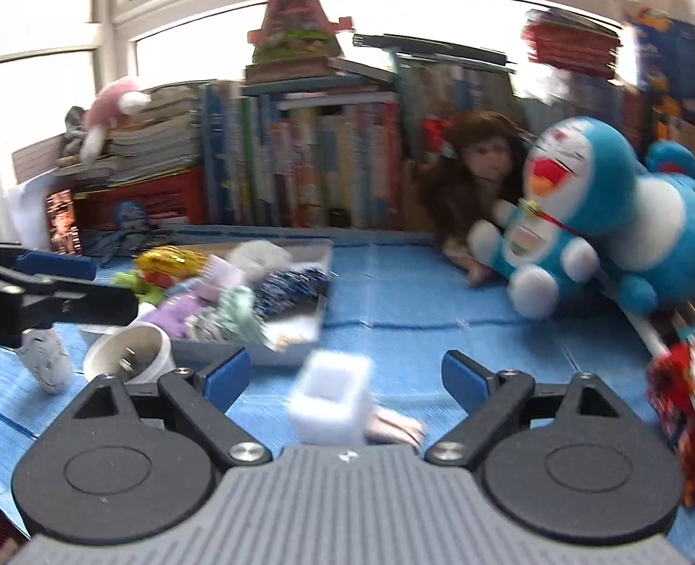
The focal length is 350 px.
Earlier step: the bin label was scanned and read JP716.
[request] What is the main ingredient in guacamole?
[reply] Avocado
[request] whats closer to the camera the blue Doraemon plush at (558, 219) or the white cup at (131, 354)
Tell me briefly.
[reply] Should be the white cup.
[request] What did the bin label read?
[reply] JP716
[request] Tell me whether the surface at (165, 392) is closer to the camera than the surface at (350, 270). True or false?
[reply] true
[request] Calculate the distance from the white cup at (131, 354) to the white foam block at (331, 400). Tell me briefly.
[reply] Approximately 16.1 cm.
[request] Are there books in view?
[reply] Yes, there are many books at the back.
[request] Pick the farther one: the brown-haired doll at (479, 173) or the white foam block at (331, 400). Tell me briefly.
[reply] That would be the brown-haired doll.
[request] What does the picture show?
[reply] A gripper reaches over a blue-covered surface with a tray of bundled cloths, a white block, plush toys and rows of books near a window.
